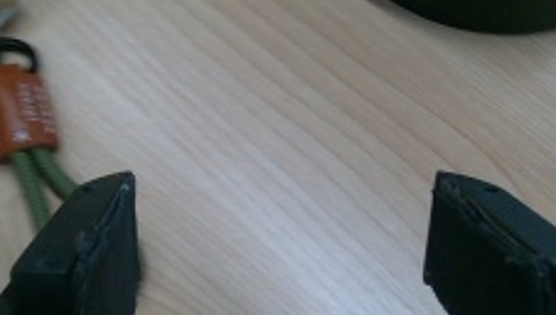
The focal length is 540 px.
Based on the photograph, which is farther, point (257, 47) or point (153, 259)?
point (257, 47)

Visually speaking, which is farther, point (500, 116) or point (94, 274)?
point (500, 116)

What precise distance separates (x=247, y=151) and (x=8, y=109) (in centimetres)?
8.8

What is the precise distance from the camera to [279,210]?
193 mm

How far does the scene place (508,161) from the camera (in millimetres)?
208

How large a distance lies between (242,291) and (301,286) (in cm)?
2.0

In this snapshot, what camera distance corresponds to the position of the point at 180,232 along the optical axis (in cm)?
18.7

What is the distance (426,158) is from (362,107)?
0.103ft

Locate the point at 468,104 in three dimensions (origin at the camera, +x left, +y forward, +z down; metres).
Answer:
(-0.074, 0.217, -0.021)

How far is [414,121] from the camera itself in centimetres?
21.2

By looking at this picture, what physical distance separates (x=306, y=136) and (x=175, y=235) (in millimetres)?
62

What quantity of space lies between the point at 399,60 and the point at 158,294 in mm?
132

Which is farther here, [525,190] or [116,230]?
[525,190]

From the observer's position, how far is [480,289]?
8.3 centimetres

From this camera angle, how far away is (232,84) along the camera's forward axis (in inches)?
8.40

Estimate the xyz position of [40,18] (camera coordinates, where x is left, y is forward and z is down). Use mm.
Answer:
(101, 221, -59)

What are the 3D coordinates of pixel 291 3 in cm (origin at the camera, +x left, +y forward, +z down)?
(-0.5, 23.2, -6.5)

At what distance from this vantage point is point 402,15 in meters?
0.23

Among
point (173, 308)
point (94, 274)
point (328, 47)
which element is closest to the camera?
point (94, 274)

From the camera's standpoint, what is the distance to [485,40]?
231 millimetres

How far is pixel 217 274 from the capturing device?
0.18 metres

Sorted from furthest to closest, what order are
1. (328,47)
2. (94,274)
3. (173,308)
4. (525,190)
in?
(328,47) → (525,190) → (173,308) → (94,274)

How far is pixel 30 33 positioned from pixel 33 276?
0.18 metres
